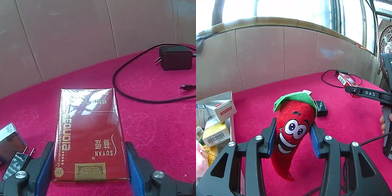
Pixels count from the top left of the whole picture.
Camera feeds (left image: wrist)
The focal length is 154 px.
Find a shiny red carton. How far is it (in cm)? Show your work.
Position in the image: (90, 135)
Edge pixels: (55, 135), (122, 134)
Span in pixels = √((122 - 55)² + (135 - 134)²) = 67 px
Real span ≈ 4.9 cm
Depth = focal length · real span / span in pixels = 154 · 4.9 / 67 = 11.3 cm
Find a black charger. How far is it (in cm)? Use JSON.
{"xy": [175, 58], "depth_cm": 26.1}
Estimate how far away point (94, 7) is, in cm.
30.2
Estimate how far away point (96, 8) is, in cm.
30.5
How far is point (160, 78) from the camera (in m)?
0.266
